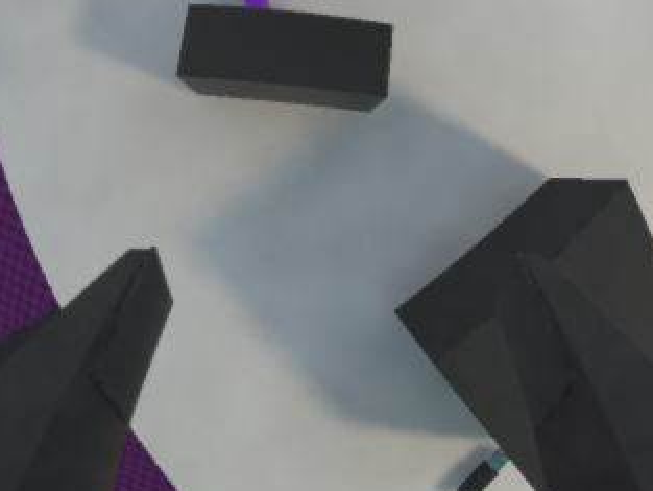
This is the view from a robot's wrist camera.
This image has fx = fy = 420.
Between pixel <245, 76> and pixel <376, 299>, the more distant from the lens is pixel <376, 299>.
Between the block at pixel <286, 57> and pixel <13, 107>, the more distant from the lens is pixel <13, 107>.
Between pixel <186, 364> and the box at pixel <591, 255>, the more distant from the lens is pixel <186, 364>.
